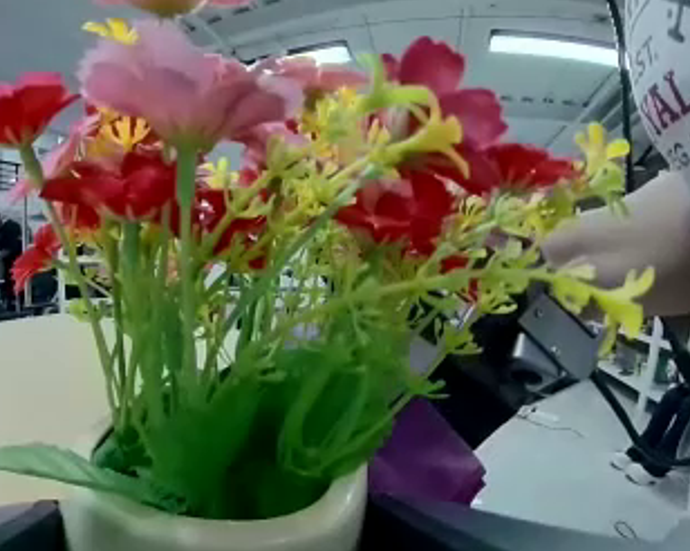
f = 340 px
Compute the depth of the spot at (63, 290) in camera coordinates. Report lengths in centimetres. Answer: 201.5 cm
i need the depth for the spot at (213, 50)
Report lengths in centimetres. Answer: 243.4 cm
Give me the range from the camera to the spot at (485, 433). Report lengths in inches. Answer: 8.4 in
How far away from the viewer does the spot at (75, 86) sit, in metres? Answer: 2.571 m
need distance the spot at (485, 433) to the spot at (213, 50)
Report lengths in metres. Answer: 3.123 m
